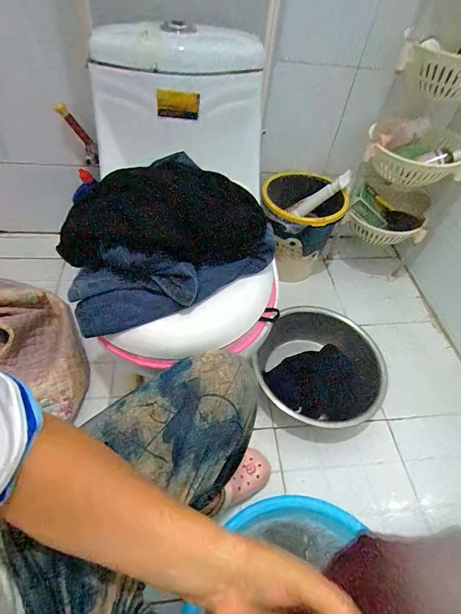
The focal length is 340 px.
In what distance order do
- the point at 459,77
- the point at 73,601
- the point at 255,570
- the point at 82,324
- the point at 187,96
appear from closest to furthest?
the point at 255,570
the point at 73,601
the point at 82,324
the point at 187,96
the point at 459,77

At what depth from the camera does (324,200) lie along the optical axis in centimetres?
102.9

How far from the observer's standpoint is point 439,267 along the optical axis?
1.244m

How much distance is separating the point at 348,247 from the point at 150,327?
3.172 feet

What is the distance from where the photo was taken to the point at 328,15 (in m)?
0.826

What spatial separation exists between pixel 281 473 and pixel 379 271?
798mm

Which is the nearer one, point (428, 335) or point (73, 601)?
point (73, 601)

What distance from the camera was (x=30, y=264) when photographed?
1.124 meters

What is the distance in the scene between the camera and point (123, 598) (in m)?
0.343

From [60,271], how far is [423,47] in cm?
119.1

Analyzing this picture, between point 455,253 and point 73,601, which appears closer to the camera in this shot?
point 73,601

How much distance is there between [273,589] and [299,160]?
1116mm

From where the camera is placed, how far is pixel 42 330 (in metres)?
0.824

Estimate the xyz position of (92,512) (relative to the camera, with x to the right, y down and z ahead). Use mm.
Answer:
(-110, 164, 268)

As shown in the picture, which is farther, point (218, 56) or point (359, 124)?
point (359, 124)

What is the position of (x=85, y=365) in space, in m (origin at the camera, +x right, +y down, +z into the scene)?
(-0.346, 0.140, 0.802)

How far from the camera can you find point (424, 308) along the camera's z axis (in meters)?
1.156

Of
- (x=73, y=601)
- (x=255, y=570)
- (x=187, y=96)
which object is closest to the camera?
(x=255, y=570)

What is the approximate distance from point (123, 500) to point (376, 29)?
1.149 metres

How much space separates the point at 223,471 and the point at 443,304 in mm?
1202

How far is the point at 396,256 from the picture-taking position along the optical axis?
4.036 feet

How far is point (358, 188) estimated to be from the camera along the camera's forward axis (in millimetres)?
1039

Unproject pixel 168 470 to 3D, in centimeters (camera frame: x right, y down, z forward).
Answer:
(-6.6, 17.3, 35.7)
